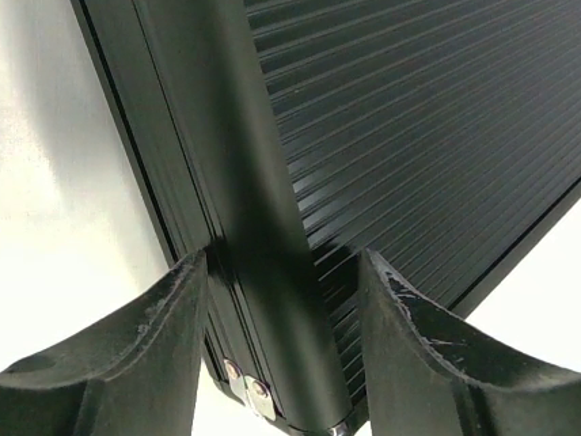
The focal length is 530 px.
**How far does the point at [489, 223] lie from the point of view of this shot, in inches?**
Around 7.5 in

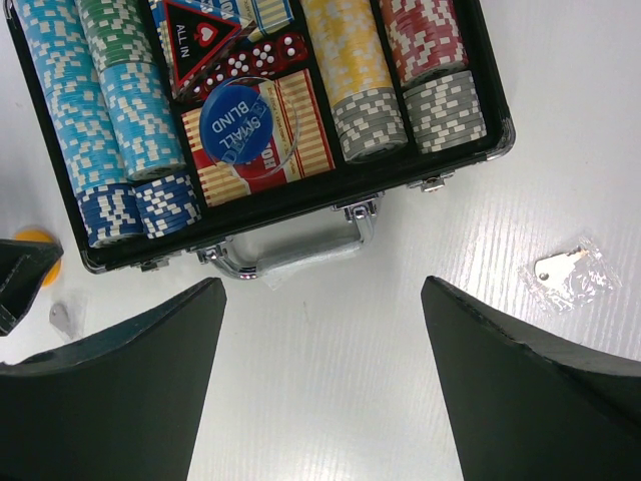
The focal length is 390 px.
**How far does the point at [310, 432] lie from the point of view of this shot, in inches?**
Around 11.6 in

